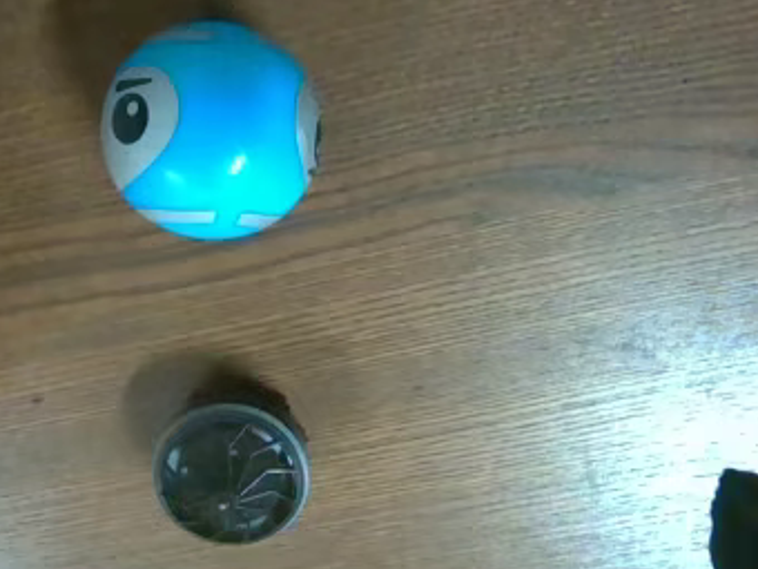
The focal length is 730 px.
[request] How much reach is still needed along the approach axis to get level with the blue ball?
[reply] 10.4cm from the fingertips.
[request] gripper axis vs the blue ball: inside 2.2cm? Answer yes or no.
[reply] No.
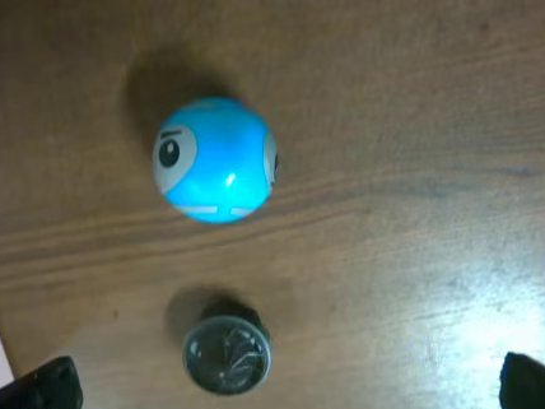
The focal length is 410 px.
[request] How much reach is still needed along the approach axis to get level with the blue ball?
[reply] 10.5cm from the fingertips.
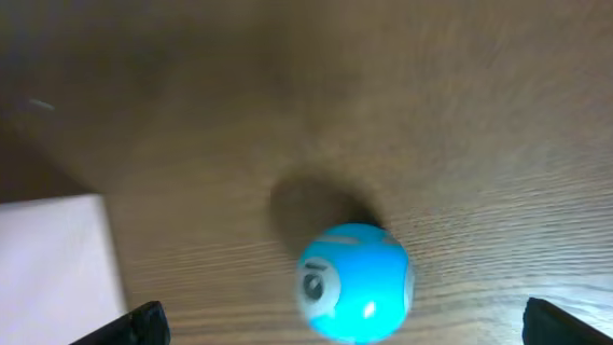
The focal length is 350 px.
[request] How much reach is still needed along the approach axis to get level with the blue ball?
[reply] 5.1cm from the fingertips.
